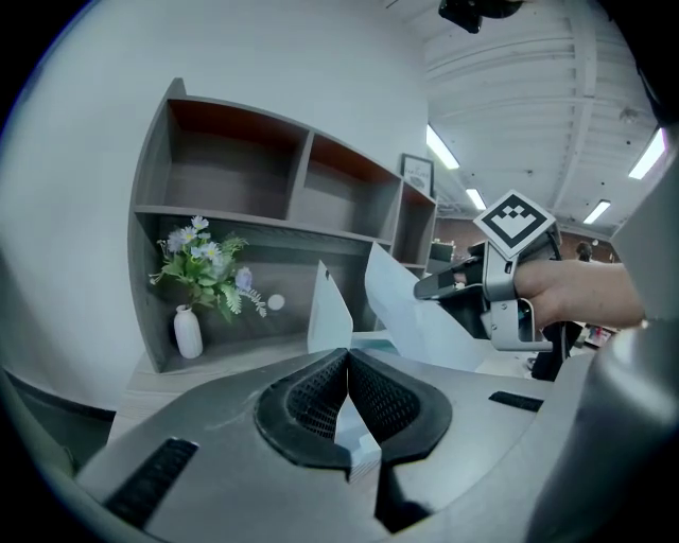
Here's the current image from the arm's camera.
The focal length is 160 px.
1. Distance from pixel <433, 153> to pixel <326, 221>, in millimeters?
3131 mm.
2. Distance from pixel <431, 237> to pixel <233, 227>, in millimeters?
698 mm.
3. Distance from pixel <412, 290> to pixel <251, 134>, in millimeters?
475 mm.
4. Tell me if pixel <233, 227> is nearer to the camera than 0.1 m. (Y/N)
N.
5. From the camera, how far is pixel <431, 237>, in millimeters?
626 mm.
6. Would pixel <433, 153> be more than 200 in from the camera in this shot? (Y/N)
N.
